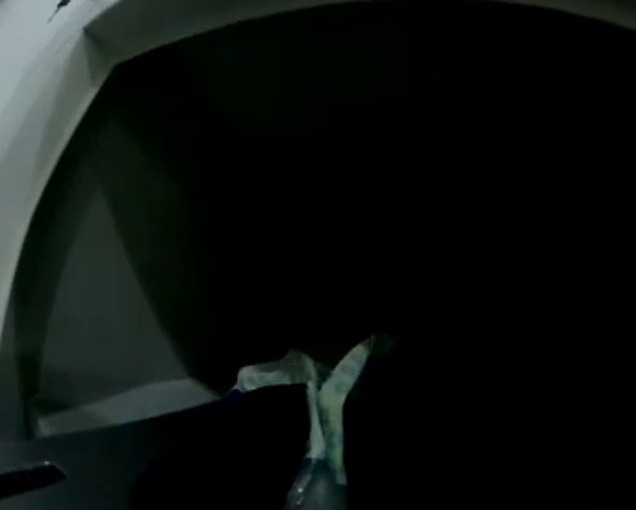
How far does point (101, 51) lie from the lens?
3.92 inches

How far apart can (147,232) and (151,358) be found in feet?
0.371

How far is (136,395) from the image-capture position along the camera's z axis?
190mm

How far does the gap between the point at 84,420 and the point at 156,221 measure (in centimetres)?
14.4

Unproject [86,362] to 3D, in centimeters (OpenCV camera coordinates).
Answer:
(-15.6, 7.3, 15.1)

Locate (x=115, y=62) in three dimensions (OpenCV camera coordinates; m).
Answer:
(-0.101, -0.095, 0.104)

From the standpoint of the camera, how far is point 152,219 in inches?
7.21

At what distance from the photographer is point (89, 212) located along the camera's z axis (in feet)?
0.455

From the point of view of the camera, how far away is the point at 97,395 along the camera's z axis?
158 mm

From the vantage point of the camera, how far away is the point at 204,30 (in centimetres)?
7.9

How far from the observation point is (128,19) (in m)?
0.083

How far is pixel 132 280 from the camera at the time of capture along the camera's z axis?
18.4 centimetres

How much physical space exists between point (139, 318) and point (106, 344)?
1.33 inches

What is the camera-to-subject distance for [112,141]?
0.441 ft

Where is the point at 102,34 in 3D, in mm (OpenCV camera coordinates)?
(-103, -105, 92)
